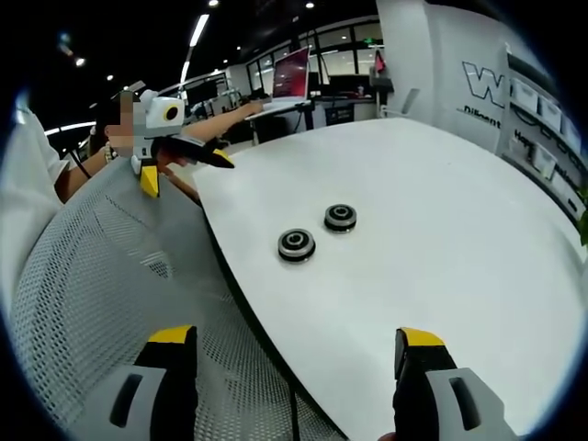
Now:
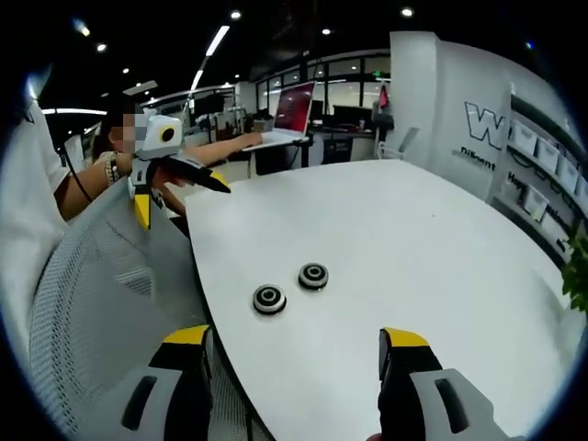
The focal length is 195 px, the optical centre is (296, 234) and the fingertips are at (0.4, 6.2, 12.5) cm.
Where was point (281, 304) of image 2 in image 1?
[310, 248]
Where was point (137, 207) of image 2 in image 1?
[144, 178]
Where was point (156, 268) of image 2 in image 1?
[166, 237]
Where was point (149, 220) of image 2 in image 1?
[158, 188]
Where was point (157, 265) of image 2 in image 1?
[167, 235]
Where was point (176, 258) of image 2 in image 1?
[188, 226]
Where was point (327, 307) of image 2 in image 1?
[357, 251]
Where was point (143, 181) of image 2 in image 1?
[149, 155]
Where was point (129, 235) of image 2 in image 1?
[133, 210]
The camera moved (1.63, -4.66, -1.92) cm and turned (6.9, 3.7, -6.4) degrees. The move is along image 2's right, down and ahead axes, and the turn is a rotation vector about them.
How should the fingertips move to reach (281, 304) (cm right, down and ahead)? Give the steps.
In image 1: (310, 248)
Lens distortion: too large to triangulate
Depth ≈ 23.2 cm
Right of the camera ≈ -1.9 cm
Down from the camera ≈ 8.8 cm
From the fingertips = (right, down, depth) - fingertips = (-1.9, 8.8, 23.2) - (0.4, 6.2, 12.5) = (-2.3, 2.6, 10.7) cm
Between the fingers? no
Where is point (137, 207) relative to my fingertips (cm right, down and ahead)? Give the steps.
In image 1: (144, 178)
Lens distortion: too large to triangulate
Depth ≈ 17.7 cm
Right of the camera ≈ -19.4 cm
Down from the camera ≈ -3.3 cm
From the fingertips = (right, down, depth) - fingertips = (-19.4, -3.3, 17.7) - (0.4, 6.2, 12.5) = (-19.8, -9.5, 5.2) cm
Between the fingers? no
